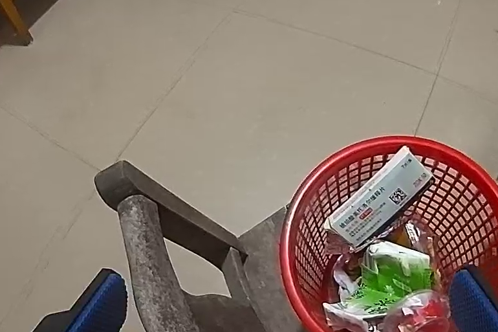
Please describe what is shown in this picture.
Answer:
A red plastic basket holding a white box and assorted wrappers rests on a worn grey chair above a tiled floor, with two blue-and-black gripper fingers at the lower edges.
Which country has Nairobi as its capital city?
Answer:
Kenya
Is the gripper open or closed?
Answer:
The gripper is open.
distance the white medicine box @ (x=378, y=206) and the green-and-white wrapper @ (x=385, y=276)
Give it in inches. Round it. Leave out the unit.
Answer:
3
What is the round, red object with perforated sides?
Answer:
It is a plastic basket.
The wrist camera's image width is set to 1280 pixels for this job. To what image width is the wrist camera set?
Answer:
1280 pixels
